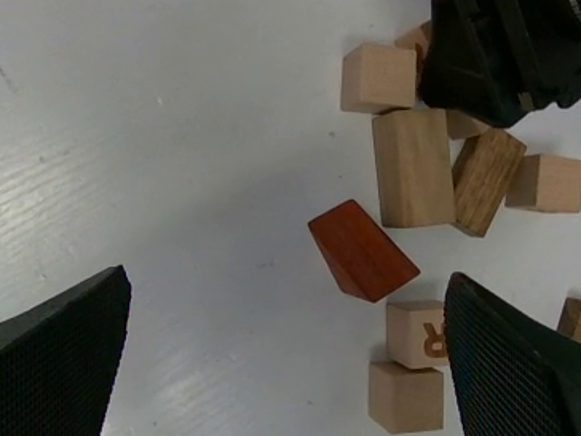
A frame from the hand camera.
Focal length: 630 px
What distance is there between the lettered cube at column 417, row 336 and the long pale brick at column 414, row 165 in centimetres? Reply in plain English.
Between the lettered cube at column 417, row 336 and the long pale brick at column 414, row 165, the distance is 8.6 cm.
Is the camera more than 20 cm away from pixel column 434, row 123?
Yes
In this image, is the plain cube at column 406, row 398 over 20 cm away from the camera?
Yes
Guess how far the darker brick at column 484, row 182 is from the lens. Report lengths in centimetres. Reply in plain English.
The photo places the darker brick at column 484, row 182 at a depth of 34.1 cm.
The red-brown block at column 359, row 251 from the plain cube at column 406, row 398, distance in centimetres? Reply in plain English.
Straight-line distance, the red-brown block at column 359, row 251 to the plain cube at column 406, row 398: 7.8 cm.
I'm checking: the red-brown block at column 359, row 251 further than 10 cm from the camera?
Yes
